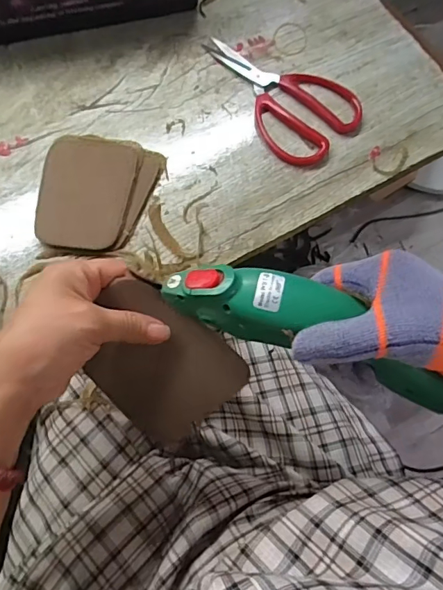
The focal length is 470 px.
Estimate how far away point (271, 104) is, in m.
0.49
